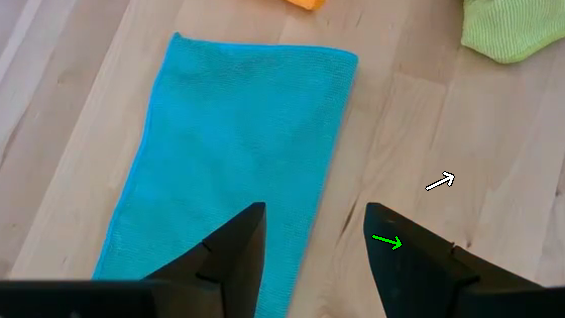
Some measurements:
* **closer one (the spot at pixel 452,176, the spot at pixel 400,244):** The spot at pixel 400,244.
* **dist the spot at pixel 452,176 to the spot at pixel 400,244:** 19.1 cm.
